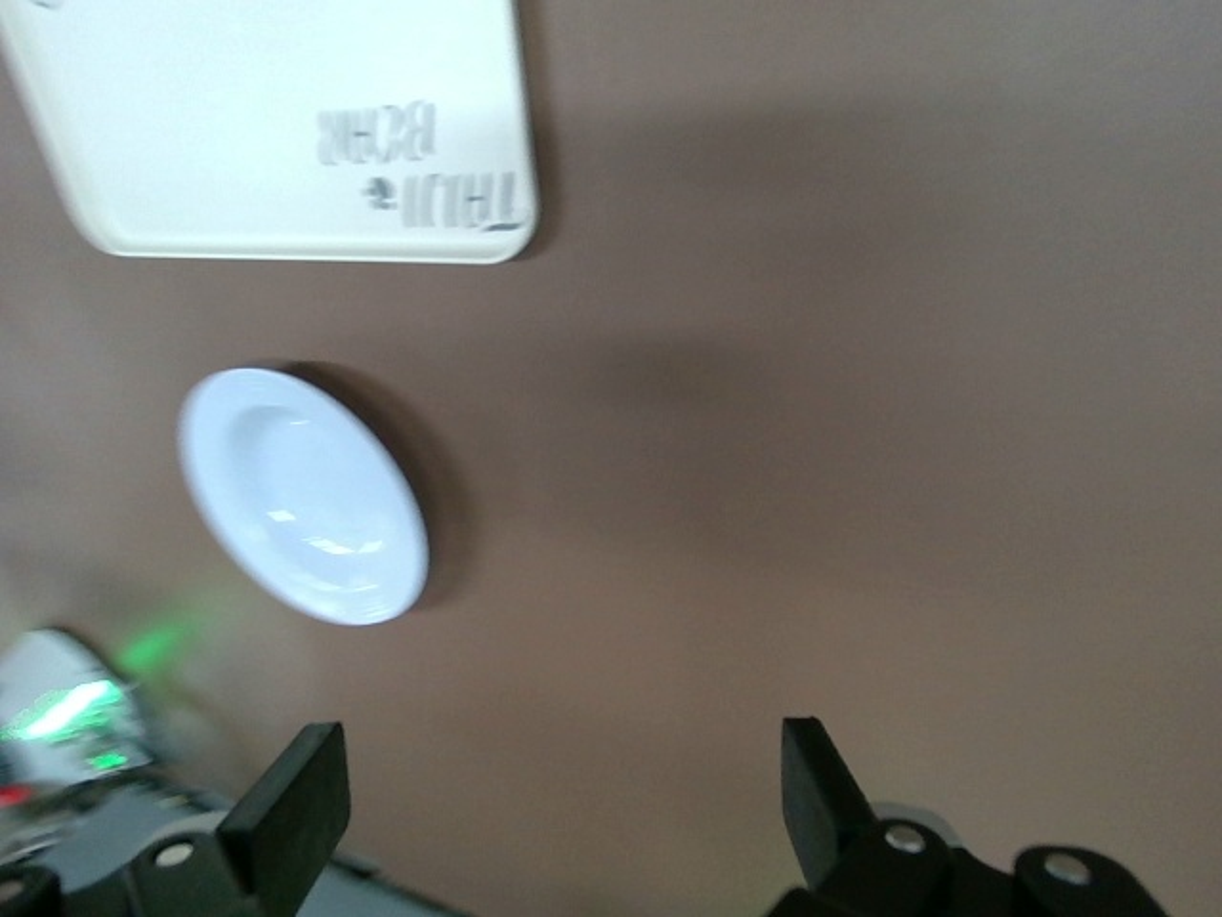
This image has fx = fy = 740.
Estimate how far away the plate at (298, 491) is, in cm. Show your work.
Physical size ~ 22.3 cm
Edge pixels: (194, 387), (412, 605)
Apparent size = sqrt((412 - 194)**2 + (605 - 387)**2) = 308 px
Depth = focal length * physical size / apparent size = 740 * 22.3 / 308 = 53.6 cm
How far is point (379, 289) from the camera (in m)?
0.471
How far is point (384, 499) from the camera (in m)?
0.541
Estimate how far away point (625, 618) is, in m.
0.518
